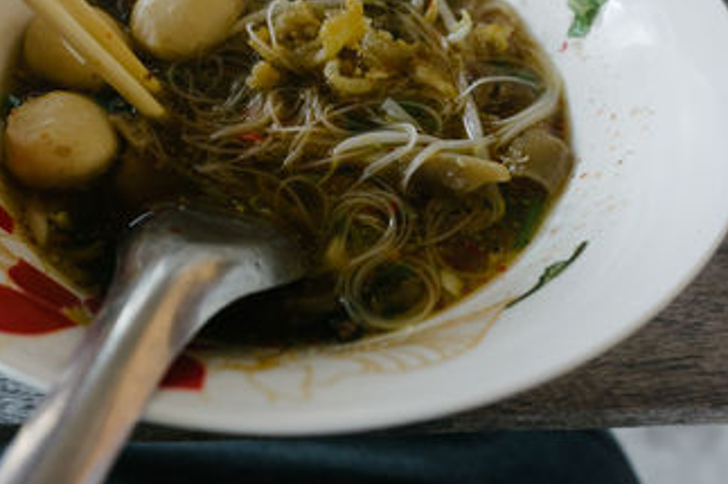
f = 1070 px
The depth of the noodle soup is 23 centimetres.
